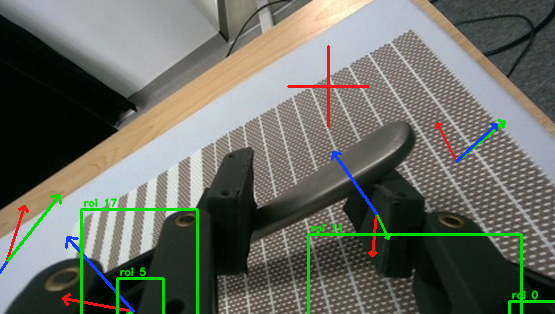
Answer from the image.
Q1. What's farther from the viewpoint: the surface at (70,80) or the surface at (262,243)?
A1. It would be the surface at (70,80).

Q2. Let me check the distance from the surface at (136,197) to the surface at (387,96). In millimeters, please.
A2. It's about 195 mm.

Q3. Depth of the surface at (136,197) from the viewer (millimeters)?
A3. Approximately 223 mm.

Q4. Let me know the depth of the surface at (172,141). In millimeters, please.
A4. Close to 232 mm.

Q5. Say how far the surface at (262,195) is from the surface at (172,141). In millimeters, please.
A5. 112 mm or so.

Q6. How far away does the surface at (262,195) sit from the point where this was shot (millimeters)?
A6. The depth is 159 mm.

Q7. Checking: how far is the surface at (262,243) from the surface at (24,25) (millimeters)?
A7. Approximately 1887 mm.

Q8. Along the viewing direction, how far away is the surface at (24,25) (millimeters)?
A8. About 1390 mm.

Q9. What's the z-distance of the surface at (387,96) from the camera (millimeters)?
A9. Looks like 147 mm.

